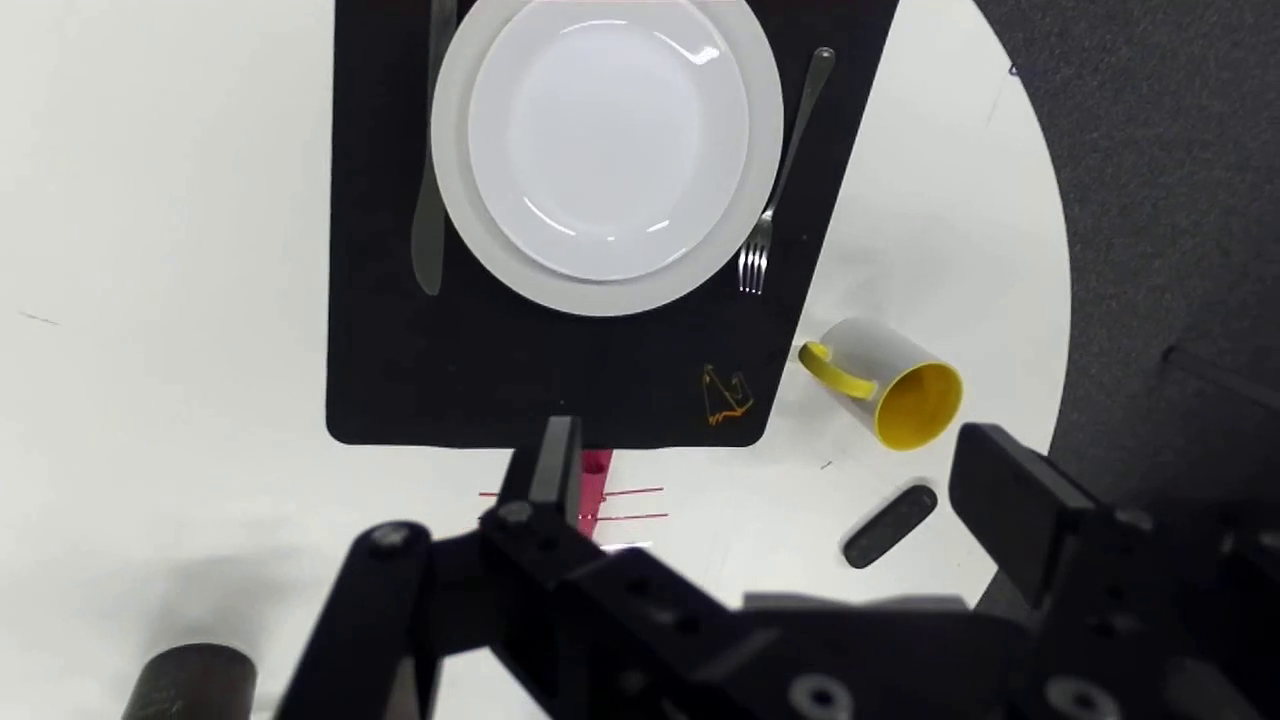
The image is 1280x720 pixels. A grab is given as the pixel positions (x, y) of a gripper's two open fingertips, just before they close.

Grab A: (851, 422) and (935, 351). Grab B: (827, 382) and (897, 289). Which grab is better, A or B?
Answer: A

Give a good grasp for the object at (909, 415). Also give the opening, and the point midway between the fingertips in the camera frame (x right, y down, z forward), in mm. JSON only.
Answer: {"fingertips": [[848, 419], [929, 342]], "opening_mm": 90, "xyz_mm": [212, 18, 562]}

